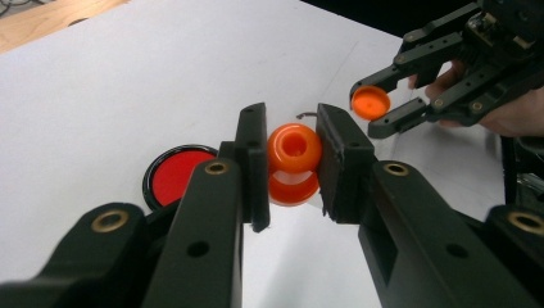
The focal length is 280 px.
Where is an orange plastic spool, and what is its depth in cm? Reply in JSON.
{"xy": [293, 140], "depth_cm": 10.3}
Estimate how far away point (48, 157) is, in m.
0.214
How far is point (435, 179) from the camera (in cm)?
26.4
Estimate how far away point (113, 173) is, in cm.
21.5
